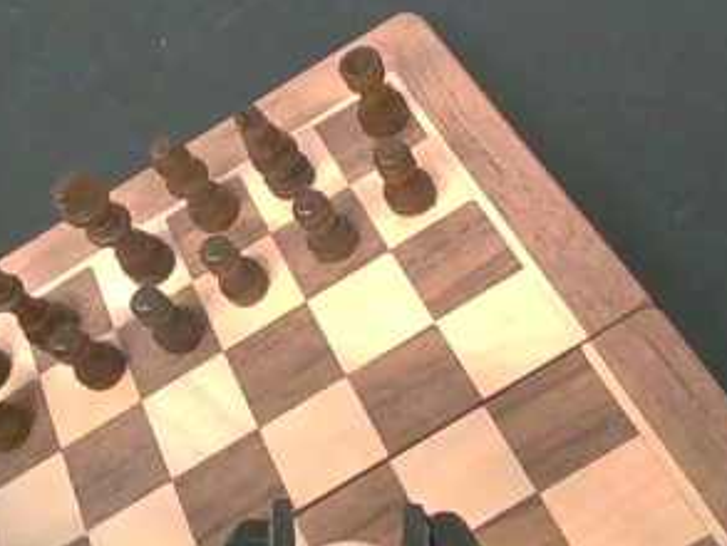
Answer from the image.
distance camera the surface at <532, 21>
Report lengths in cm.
35.9 centimeters
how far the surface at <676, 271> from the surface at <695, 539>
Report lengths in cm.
8.8 centimeters
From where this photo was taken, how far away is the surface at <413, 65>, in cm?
33.5 centimeters
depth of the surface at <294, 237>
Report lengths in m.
0.318 meters
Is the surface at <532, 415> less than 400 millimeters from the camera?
yes
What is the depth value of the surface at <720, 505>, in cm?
24.4 centimeters
